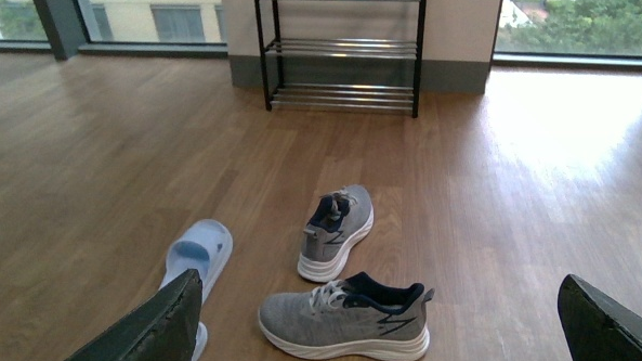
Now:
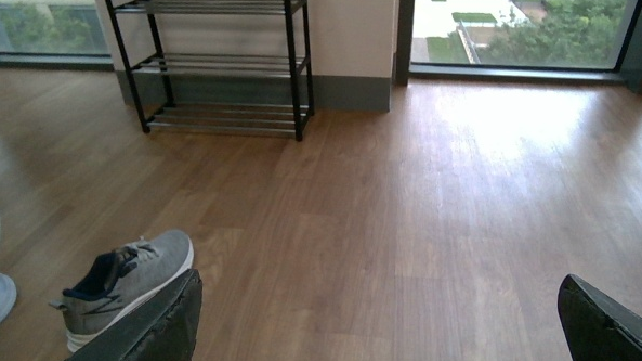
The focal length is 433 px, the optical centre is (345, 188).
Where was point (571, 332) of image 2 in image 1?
on the gripper
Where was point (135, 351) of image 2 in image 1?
on the gripper
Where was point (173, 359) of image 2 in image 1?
on the gripper
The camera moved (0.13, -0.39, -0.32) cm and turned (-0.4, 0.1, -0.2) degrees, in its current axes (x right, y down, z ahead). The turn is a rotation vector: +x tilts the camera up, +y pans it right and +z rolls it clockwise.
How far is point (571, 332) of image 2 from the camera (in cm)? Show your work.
Match in image 1: it moves with the camera, so can't triangulate
Estimated depth: about 9.6 cm
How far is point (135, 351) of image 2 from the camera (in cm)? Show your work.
Match in image 1: it moves with the camera, so can't triangulate
Estimated depth: about 7.2 cm
